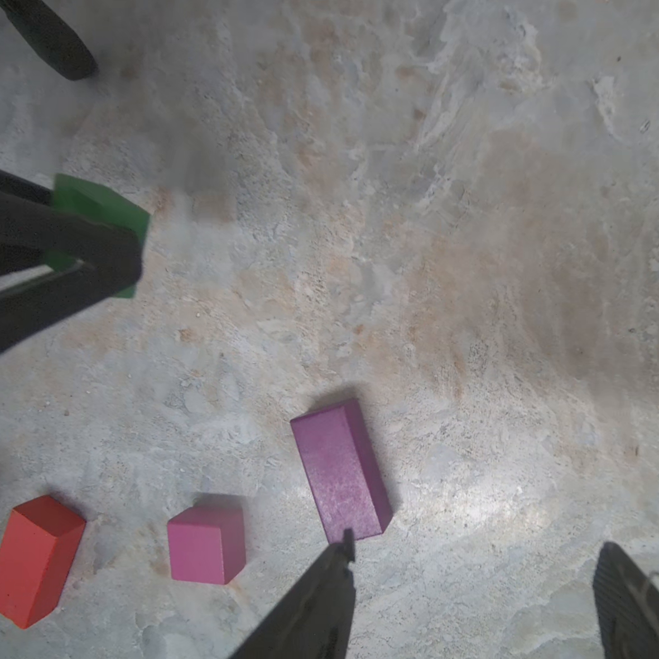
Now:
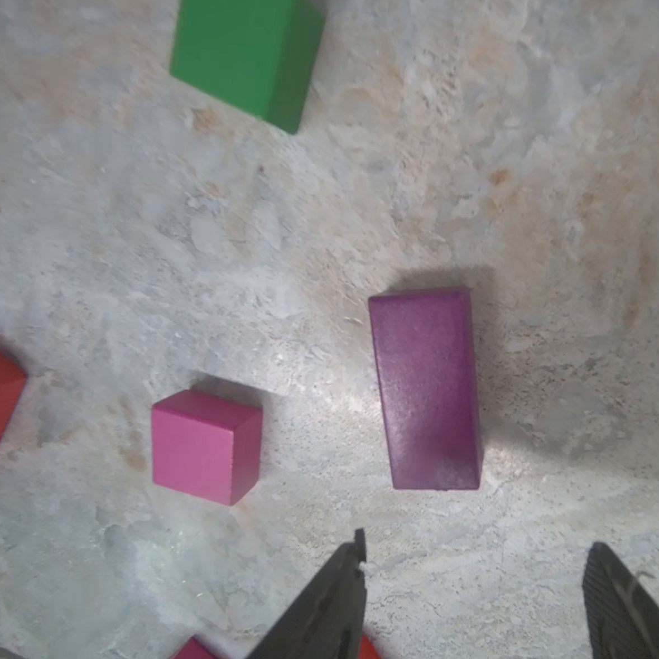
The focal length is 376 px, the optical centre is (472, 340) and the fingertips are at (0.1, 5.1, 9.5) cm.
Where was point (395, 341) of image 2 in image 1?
[310, 443]
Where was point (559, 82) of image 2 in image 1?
[379, 272]
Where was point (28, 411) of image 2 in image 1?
[86, 548]
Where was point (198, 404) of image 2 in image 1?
[197, 514]
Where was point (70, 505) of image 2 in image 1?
[117, 616]
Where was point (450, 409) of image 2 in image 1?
[355, 480]
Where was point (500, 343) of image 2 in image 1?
[383, 429]
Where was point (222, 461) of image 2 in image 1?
[216, 551]
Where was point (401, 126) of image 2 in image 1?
[297, 314]
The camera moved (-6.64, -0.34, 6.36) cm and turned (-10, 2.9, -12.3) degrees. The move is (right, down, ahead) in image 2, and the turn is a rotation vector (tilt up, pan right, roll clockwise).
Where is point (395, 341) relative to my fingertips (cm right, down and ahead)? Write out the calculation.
In image 1: (310, 443)
Lens distortion: small
Corrected for the turn = (310, 443) rotated by (10, -2.9, 12.3) degrees = (280, 339)
Shift in x = 280 - 395 = -115 px
Pixels from centre = 280 - 472 = -192 px
Depth = (focal length * move right - pixels from centre * move ahead) / shift = (376 * (-6.64) - (-192) * 6.36) / (-115) = (-2496.64 - (-1221.12)) / (-115) = -1275.52 / (-115) = 11.1 cm
Right of the camera = (x - centre x) * depth / focal length = (395 - 472) * 11.1 / 376 = -2.3 cm
Down from the camera = (y - centre y) * depth / focal length = (341 - 340) * 11.1 / 376 = 0.0 cm
From the fingertips = (right, down, depth) - fingertips = (-2.3, 0.0, 11.1) - (0.1, 5.1, 9.5) = (-2.4, -5.1, 1.6) cm
Is that point where the fingertips would close? no
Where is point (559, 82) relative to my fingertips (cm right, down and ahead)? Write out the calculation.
In image 1: (379, 272)
Lens distortion: small
Corrected for the turn = (379, 272) rotated by (10, -2.9, 12.3) degrees = (378, 178)
Shift in x = 378 - 559 = -181 px
Pixels from centre = 378 - 472 = -94 px
Depth = (focal length * move right - pixels from centre * move ahead) / shift = (376 * (-6.64) - (-94) * 6.36) / (-181) = (-2496.64 - (-597.84)) / (-181) = -1898.8 / (-181) = 10.5 cm
Right of the camera: about 2.5 cm
Down from the camera: about -6.7 cm
From the fingertips = (right, down, depth) - fingertips = (2.5, -6.7, 10.5) - (0.1, 5.1, 9.5) = (2.4, -11.8, 1.0) cm
Is that point where the fingertips would close? no
